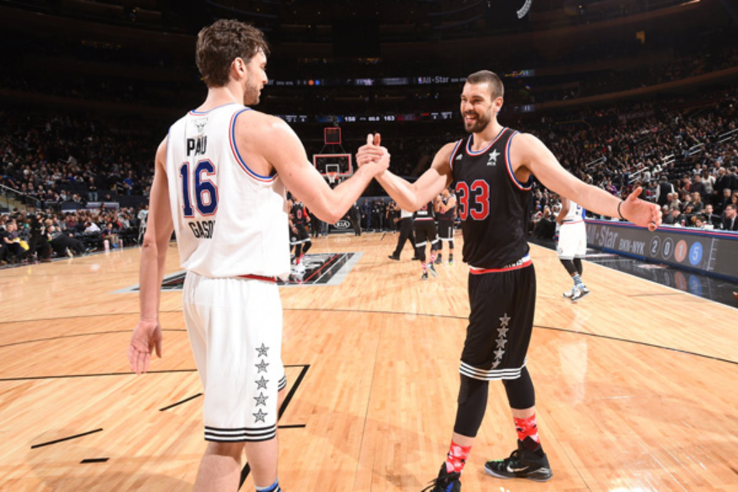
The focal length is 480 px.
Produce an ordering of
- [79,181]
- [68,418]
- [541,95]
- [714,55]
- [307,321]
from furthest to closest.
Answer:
1. [541,95]
2. [714,55]
3. [79,181]
4. [307,321]
5. [68,418]

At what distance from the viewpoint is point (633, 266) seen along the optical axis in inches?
424

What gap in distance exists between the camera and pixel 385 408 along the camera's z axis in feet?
12.1

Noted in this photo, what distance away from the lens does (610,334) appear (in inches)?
218

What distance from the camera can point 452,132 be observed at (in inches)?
1487

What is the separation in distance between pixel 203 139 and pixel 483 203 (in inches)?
57.5

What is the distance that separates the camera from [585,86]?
3297 cm

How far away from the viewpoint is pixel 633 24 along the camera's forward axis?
30.8 metres

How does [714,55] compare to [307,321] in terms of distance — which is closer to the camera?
[307,321]

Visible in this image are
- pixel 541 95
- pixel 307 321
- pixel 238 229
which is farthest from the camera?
pixel 541 95

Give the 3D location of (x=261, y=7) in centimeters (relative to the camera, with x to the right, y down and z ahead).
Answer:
(-719, -1592, 3200)

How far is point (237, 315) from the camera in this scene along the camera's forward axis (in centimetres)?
165

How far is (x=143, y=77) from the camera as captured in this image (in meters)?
30.1

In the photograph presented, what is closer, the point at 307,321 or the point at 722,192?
the point at 307,321

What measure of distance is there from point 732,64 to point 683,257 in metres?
22.0

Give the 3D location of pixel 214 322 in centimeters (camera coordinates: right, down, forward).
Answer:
(-53, 26, 165)

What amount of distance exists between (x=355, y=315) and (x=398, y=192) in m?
4.59

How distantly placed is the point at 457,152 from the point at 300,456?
209 centimetres

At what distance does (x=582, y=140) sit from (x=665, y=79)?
5672 mm

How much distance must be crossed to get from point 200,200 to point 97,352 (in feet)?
15.8

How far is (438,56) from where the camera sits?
35.9 meters

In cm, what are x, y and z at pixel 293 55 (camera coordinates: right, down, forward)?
(-525, -1327, 3350)

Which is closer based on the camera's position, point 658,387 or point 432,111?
point 658,387
